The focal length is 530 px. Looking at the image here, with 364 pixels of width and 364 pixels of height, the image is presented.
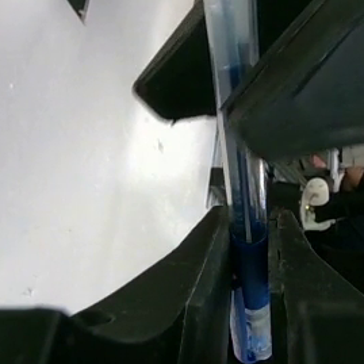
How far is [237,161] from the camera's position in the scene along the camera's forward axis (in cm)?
11.0

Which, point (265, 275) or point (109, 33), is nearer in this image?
point (265, 275)

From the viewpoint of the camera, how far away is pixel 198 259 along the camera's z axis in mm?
104

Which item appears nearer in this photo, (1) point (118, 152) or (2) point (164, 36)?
(1) point (118, 152)

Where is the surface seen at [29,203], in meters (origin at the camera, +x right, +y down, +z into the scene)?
(-0.114, 0.016, 0.429)

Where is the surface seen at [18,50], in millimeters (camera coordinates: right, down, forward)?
(-120, -98, 413)

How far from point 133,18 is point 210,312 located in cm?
52.5

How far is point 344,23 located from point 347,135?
24 mm

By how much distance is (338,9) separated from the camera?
3.68 inches

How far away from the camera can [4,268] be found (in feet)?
1.33

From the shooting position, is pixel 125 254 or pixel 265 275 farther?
pixel 125 254

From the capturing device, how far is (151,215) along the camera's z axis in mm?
629

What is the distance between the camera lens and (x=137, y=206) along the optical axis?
0.59 metres

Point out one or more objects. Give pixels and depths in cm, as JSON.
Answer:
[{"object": "thin blue pen", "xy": [226, 57], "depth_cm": 9.5}]

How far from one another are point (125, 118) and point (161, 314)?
50.2cm

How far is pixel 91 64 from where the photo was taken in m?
0.51

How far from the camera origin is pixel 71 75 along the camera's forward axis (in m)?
0.48
